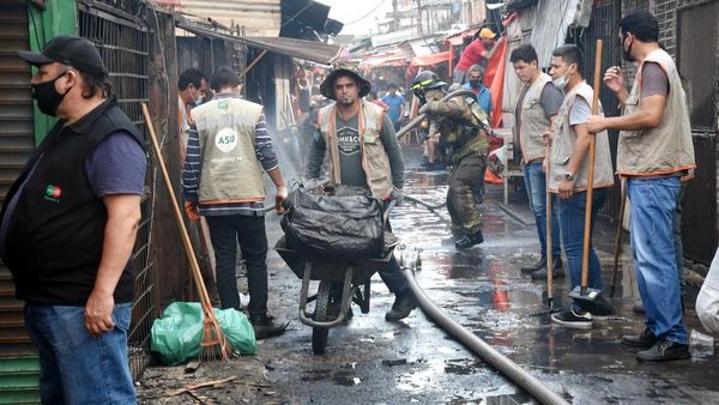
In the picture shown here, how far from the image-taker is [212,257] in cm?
898

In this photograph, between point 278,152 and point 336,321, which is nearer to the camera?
point 336,321

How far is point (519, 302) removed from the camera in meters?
8.74

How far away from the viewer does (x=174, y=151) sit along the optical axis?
8.08 meters

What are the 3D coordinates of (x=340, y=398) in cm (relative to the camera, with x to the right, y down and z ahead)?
(-11, 119, 612)

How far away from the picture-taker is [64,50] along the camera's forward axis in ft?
13.1

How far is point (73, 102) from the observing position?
4.03 meters

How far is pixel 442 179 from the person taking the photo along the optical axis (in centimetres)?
2150

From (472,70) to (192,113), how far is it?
1075cm

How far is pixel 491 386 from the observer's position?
6.24 m

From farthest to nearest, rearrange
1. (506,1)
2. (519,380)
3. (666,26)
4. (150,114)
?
(506,1) → (666,26) → (150,114) → (519,380)

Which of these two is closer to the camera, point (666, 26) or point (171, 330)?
point (171, 330)

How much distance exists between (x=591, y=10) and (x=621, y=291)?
5.62m

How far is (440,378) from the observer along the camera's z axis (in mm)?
6465

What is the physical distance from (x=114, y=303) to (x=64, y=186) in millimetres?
503

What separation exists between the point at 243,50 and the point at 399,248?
9077 millimetres

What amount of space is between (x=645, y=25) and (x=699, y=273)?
3.44 metres

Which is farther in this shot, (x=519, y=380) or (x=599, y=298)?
(x=599, y=298)

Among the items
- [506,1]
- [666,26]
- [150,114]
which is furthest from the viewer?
[506,1]

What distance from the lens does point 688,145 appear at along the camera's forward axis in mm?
6758

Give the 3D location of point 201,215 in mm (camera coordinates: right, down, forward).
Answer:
(-1203, 96, 7691)

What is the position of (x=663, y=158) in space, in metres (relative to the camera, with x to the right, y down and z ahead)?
(2.02, -0.29, 6.68)

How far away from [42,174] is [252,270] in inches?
152
